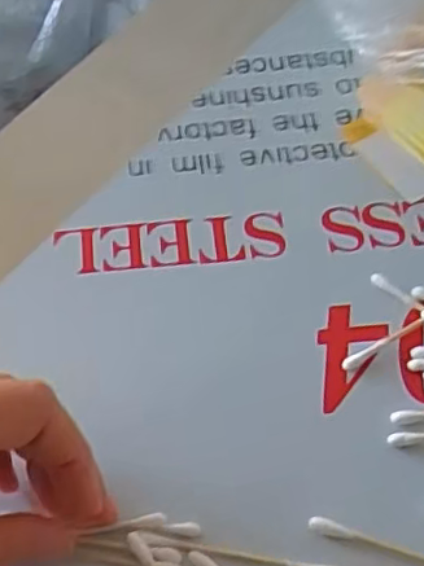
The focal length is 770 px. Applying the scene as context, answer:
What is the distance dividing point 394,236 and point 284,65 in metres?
0.106

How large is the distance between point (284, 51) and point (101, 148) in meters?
0.098

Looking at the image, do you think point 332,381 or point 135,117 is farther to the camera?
point 135,117

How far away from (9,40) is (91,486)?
721 mm

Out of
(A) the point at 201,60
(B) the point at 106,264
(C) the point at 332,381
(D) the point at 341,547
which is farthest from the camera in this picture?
(A) the point at 201,60

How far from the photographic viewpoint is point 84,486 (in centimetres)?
23.6

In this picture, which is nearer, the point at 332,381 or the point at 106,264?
the point at 332,381

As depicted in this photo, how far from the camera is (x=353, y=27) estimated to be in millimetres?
298

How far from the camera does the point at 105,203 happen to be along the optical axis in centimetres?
33.4

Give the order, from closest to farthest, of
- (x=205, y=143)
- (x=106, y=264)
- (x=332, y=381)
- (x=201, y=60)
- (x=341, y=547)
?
(x=341, y=547)
(x=332, y=381)
(x=106, y=264)
(x=205, y=143)
(x=201, y=60)

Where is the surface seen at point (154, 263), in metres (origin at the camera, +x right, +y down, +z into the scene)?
(-0.024, -0.008, 0.319)

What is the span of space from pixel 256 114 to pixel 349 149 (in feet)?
0.148

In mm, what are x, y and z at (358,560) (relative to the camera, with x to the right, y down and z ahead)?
(49, 93, 253)

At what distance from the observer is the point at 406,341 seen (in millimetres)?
294

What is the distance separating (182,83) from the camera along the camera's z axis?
38.6 cm

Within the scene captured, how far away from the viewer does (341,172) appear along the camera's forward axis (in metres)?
0.341

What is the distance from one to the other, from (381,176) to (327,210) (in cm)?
2.8

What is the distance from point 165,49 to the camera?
383 mm

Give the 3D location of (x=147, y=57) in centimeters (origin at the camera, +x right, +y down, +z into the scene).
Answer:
(-3.2, -10.8, 38.2)

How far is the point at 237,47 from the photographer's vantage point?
0.389 metres

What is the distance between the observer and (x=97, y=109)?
0.376 meters

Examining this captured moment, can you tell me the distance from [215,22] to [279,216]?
4.61 inches

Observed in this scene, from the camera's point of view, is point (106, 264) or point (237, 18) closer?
point (106, 264)
